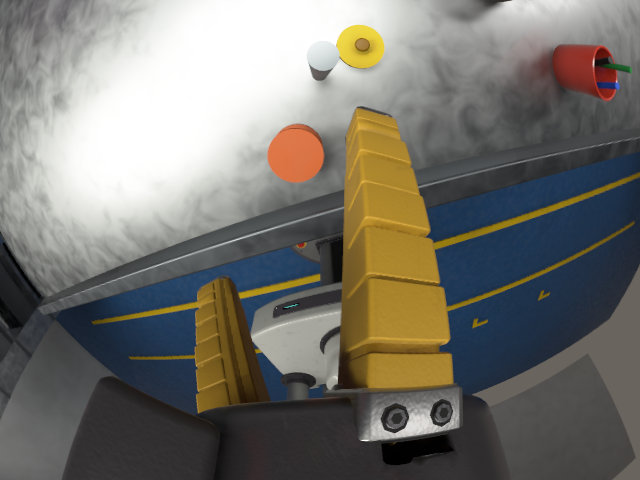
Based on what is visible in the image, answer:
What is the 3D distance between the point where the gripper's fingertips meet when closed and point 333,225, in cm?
20.0

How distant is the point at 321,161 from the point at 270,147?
0.064 metres

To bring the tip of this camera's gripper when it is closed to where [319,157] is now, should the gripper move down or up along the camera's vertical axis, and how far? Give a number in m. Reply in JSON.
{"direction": "up", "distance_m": 0.108}

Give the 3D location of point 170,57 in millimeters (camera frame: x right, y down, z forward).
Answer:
(-205, -250, 249)

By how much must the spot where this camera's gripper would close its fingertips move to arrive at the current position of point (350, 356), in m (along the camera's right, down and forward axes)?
(0.001, 0.014, -0.094)

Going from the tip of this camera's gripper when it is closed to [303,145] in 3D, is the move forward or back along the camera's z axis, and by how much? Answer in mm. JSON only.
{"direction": "forward", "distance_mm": 148}

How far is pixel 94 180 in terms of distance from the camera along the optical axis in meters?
0.337

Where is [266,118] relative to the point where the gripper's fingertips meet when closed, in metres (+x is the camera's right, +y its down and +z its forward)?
(-0.075, -0.169, 0.169)

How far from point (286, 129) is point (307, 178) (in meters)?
0.066

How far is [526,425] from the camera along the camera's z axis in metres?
3.081

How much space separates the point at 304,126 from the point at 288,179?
74mm

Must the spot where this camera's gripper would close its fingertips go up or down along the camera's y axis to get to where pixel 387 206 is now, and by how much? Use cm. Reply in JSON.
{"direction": "up", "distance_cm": 1.6}

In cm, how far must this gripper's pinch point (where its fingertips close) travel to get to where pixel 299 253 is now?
105.5

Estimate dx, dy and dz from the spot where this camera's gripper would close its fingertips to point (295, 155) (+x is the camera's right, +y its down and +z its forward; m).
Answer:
(-0.034, -0.110, 0.155)

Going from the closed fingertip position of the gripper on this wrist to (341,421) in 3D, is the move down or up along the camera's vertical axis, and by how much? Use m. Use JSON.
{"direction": "down", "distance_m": 0.018}

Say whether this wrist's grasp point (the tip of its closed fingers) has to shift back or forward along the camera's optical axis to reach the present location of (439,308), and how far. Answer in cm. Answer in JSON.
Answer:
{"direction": "back", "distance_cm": 9.7}

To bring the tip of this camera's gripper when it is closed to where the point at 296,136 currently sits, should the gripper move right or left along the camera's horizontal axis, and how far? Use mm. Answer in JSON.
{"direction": "left", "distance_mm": 32}

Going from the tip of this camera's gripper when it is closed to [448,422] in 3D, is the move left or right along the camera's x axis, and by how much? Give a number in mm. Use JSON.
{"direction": "right", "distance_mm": 16}

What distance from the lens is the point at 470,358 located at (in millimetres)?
2352

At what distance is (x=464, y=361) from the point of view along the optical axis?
237.6 centimetres
